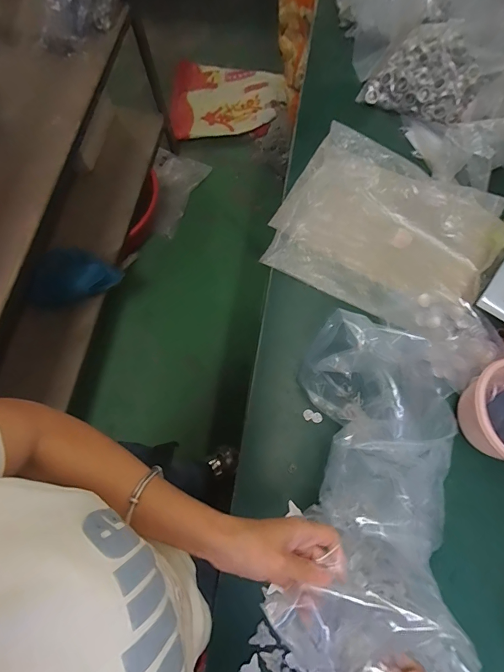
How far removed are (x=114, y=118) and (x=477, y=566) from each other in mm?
1524

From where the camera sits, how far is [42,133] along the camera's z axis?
0.877m

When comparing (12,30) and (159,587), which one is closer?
(159,587)

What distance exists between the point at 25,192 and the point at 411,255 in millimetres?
824

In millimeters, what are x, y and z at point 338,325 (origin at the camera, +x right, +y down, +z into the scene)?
(130, -15, 571)

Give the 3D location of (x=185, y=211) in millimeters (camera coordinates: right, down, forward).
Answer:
(-257, -483, 1477)

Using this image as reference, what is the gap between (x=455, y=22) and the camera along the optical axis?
0.721m

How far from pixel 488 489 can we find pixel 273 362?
0.379 m

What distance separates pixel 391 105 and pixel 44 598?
89.1 centimetres

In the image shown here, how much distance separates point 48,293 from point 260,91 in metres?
1.142

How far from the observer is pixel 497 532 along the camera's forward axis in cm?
56.1

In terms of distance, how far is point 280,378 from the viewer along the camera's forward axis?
24.56 inches

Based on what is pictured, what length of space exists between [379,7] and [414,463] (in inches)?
33.18

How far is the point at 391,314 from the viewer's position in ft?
2.111

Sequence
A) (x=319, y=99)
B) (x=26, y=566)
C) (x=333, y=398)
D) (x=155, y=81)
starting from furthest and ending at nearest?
(x=155, y=81) > (x=319, y=99) > (x=333, y=398) > (x=26, y=566)

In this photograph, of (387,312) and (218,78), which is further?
(218,78)

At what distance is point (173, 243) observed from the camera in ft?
4.680

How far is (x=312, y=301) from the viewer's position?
25.20 inches

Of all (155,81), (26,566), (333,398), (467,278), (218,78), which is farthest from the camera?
(218,78)

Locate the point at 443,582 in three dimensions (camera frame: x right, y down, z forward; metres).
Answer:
(0.269, 0.347, 0.539)

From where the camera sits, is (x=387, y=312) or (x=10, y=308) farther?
(x=10, y=308)

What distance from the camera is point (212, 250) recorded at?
1.434m

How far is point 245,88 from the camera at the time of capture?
156.6 centimetres
